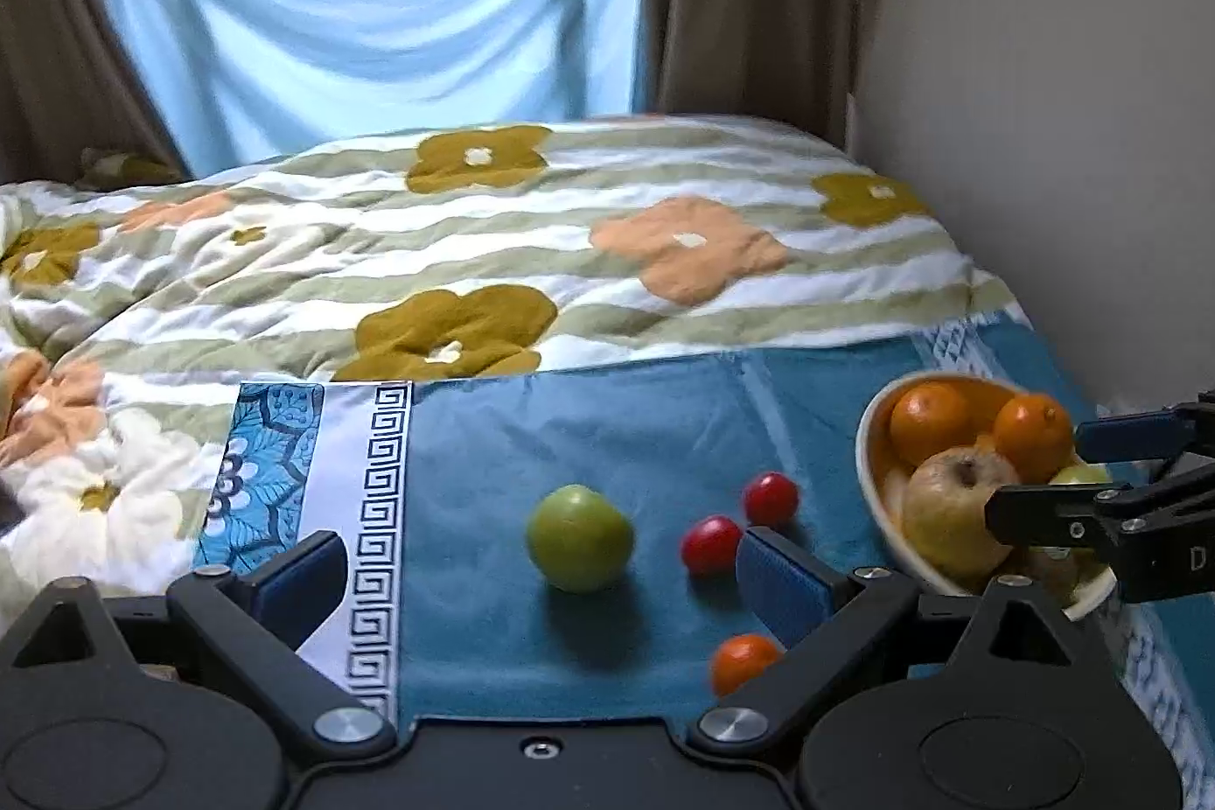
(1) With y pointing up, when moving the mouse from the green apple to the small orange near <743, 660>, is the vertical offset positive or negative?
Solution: negative
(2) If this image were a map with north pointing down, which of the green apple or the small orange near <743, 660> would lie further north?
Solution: the small orange
